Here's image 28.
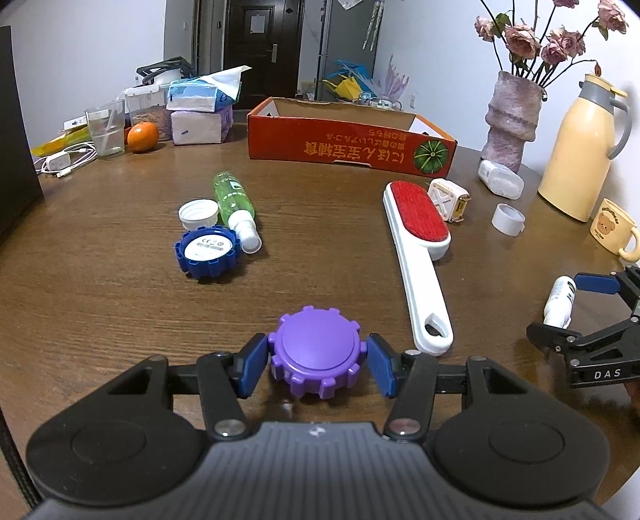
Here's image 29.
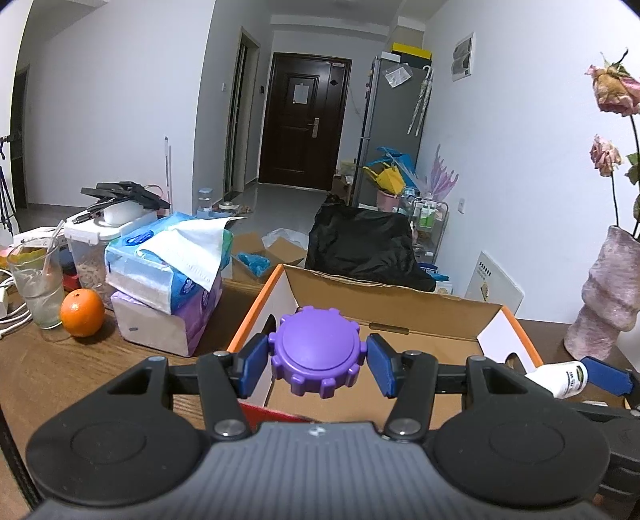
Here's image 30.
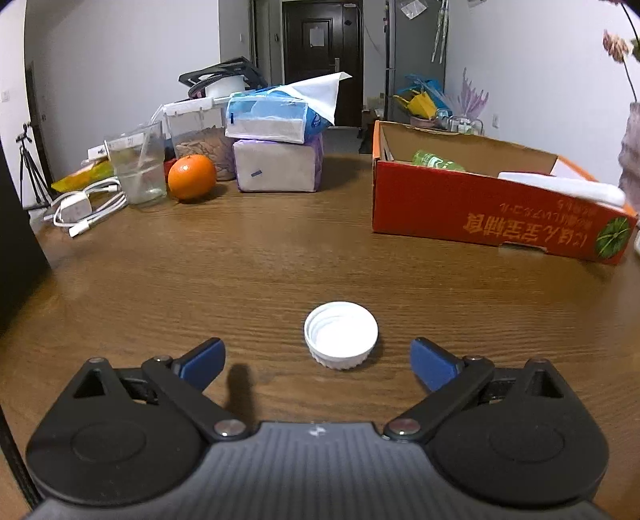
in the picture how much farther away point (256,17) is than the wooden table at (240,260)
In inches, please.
About 93.6 inches.
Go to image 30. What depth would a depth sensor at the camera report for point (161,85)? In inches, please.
I'd estimate 79.9 inches.
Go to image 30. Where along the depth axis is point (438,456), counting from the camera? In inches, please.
Point (438,456) sits about 1.9 inches away.
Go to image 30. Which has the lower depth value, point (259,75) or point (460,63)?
Point (259,75) is nearer the lens.
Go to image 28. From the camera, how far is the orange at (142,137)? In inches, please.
Somewhere near 17.1 inches.
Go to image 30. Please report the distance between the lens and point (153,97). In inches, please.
82.5 inches or so.
